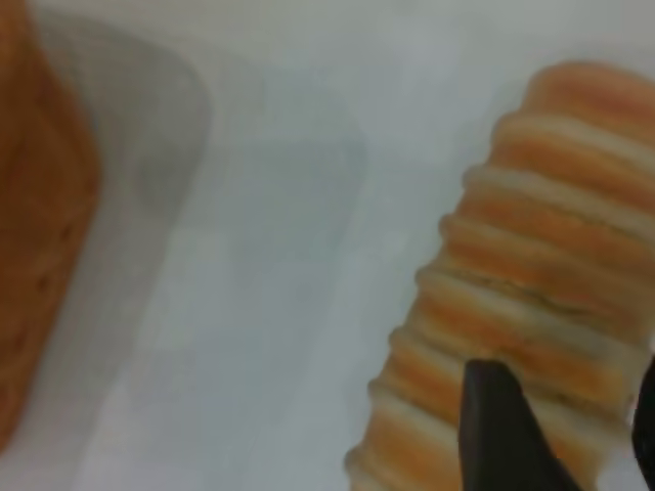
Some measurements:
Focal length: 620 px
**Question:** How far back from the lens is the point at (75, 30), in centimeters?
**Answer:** 28.0

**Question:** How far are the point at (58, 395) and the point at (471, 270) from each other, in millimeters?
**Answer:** 171

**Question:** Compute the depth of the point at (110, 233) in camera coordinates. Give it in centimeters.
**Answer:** 25.6

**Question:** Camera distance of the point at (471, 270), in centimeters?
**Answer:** 17.4

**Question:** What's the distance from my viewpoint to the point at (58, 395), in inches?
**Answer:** 9.7

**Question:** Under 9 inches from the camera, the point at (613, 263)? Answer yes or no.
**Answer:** yes

